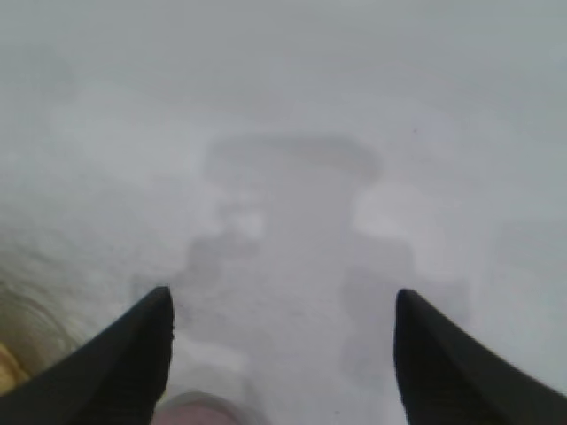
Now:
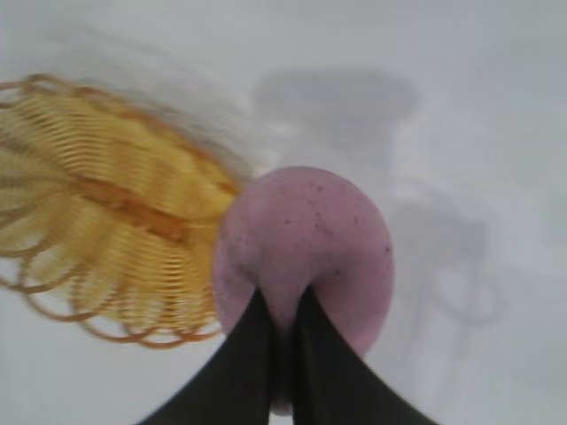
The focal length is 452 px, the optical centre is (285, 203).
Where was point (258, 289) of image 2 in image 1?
moved
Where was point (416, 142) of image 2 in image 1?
[223, 271]
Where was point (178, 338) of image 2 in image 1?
out of view
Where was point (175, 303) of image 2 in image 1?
out of view
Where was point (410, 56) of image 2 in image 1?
[204, 184]
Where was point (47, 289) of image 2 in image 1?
out of view
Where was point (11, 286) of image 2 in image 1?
out of view
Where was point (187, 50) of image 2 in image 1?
out of view
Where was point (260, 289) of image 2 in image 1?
moved
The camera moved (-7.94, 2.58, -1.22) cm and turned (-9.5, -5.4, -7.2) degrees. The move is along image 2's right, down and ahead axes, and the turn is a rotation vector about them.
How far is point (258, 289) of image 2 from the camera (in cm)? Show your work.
Match in image 1: it moved, so can't triangulate
Depth: about 11.3 cm
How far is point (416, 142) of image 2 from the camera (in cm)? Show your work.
Match in image 1: (223, 271)
Lens distortion: small
Without the rotation = (223, 271) rotated by (9.5, 5.4, 7.2) degrees = (263, 190)
Shift in x = 263 - 416 = -153 px
Pixels from centre = 263 - 285 = -22 px
Depth = (focal length * move right - pixels from centre * move ahead) / shift = (452 * (-7.94) - (-22) * (-1.22)) / (-153) = (-3588.88 - 26.84) / (-153) = -3615.72 / (-153) = 23.6 cm
